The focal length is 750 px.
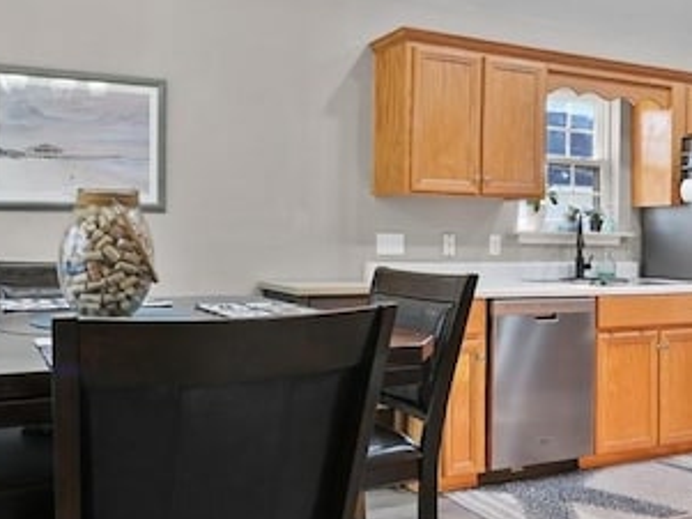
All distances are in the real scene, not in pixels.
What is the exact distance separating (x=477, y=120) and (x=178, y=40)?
1.54 metres

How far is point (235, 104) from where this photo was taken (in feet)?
11.9

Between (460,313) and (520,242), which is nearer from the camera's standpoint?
(460,313)

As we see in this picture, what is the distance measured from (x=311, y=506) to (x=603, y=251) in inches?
153

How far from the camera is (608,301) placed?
3777 millimetres

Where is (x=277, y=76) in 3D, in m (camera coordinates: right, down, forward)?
(-0.35, -0.91, 3.72)

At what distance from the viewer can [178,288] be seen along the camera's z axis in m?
3.52

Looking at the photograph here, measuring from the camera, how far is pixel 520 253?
438 centimetres

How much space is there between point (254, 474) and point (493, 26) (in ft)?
12.2

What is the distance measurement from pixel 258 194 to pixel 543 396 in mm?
1690

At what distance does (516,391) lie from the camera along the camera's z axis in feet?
11.6

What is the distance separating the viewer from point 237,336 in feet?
3.13

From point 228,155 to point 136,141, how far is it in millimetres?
449

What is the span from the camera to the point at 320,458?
111cm

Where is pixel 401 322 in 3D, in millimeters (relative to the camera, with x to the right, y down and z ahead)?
(160, 184, 2185)

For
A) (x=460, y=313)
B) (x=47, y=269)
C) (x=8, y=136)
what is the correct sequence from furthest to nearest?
(x=8, y=136) → (x=47, y=269) → (x=460, y=313)

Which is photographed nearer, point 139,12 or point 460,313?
point 460,313

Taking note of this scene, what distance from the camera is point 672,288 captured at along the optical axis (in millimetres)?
4017

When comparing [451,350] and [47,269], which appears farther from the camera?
[47,269]

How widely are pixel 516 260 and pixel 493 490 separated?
1.43 meters

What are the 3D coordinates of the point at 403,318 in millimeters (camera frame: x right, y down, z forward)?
(165, 169, 2161)

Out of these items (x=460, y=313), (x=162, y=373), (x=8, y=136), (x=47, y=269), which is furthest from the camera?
(x=8, y=136)

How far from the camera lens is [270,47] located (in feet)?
12.1
